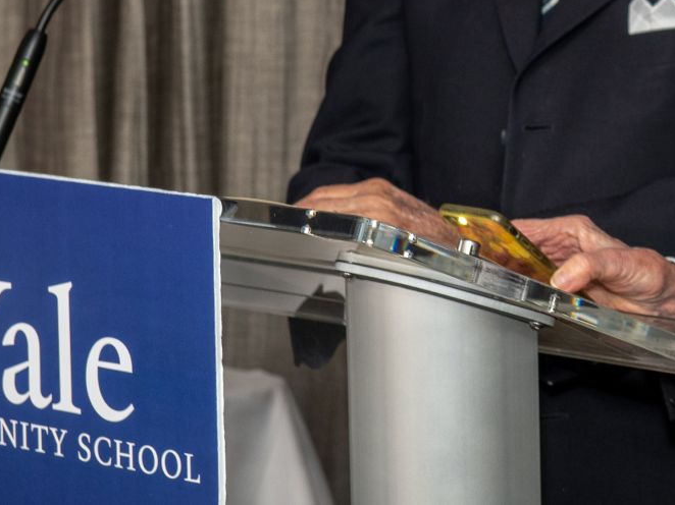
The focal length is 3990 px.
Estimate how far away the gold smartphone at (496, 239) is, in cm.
265.7
